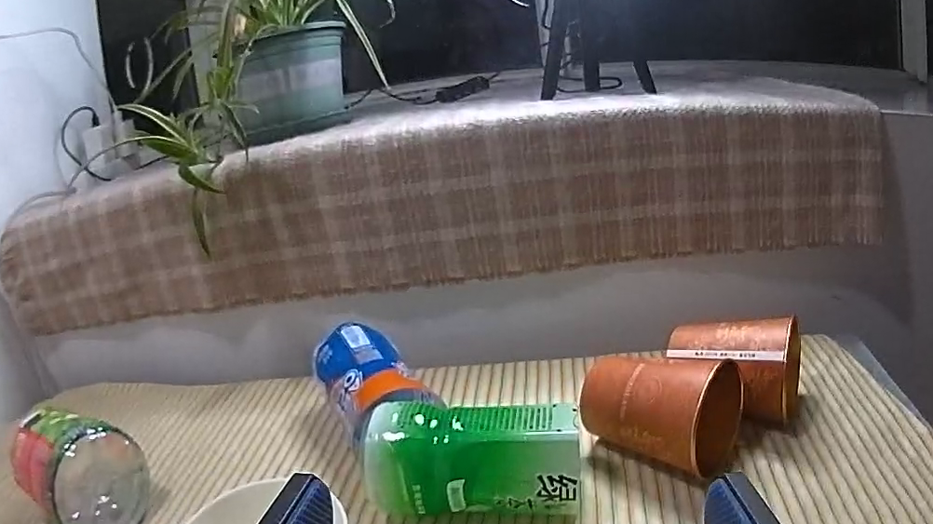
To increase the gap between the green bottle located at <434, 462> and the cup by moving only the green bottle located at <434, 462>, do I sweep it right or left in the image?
Left.
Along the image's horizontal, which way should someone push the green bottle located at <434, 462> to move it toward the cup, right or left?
Right.
